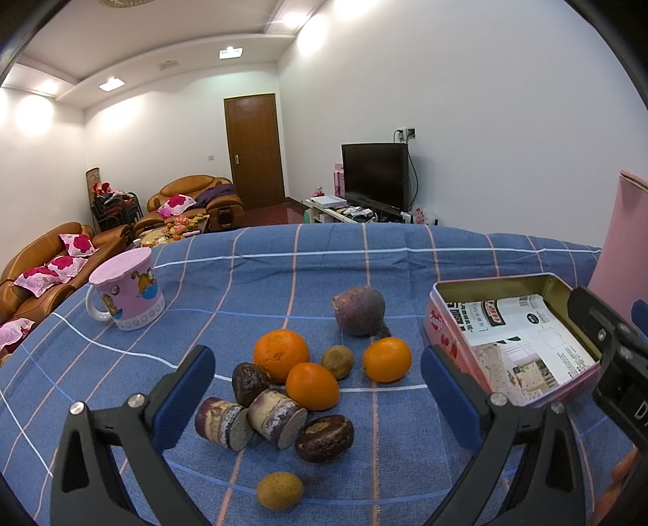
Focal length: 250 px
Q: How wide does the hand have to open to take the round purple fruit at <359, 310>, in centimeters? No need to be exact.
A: Around 5 centimeters, I'd say.
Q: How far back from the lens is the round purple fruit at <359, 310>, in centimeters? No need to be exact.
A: I'd say 21 centimeters.
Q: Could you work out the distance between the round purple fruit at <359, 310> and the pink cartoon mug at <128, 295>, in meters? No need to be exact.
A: I get 0.27 meters.
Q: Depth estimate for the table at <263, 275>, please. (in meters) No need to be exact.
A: I'd say 0.32 meters.
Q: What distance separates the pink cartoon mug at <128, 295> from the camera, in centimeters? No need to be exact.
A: Roughly 24 centimeters.
